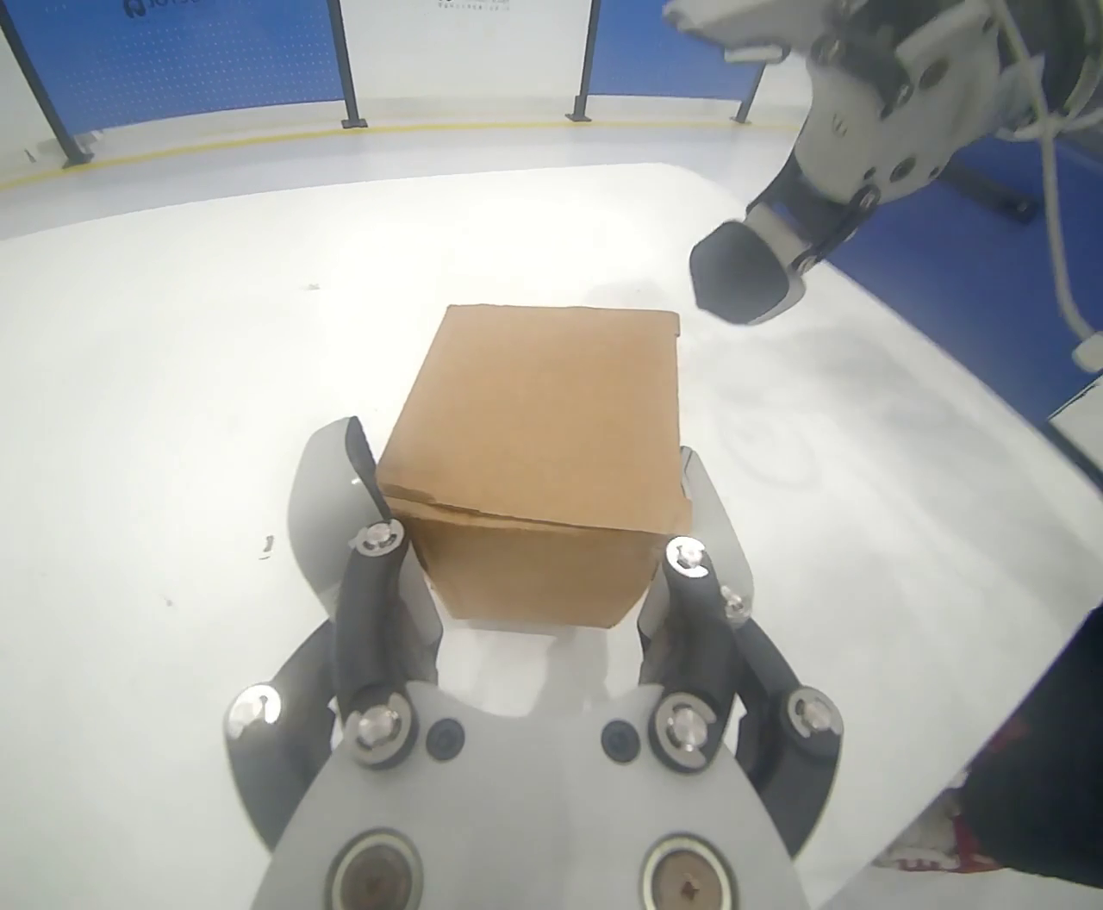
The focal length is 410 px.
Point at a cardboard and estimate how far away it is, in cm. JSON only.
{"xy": [530, 465], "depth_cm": 10.6}
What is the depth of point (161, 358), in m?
0.25
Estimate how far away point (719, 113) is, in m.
2.96
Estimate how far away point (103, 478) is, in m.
0.20
